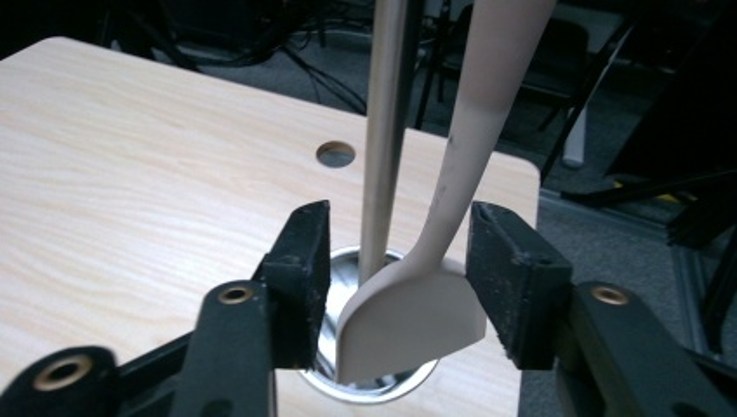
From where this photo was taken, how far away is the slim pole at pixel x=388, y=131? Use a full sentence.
The z-distance from the camera to the slim pole at pixel x=388, y=131 is 17.4 cm.
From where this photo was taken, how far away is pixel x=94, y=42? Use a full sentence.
The z-distance from the camera to pixel x=94, y=42 is 129.2 cm.
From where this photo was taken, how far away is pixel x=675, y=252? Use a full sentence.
The z-distance from the camera to pixel x=675, y=252 is 115.2 cm.
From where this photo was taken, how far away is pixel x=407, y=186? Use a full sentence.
The z-distance from the camera to pixel x=407, y=186 is 45.0 cm.
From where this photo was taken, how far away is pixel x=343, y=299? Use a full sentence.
The z-distance from the camera to pixel x=343, y=299 is 34.8 cm.
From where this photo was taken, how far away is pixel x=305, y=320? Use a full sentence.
The z-distance from the camera to pixel x=305, y=320 is 7.4 cm.
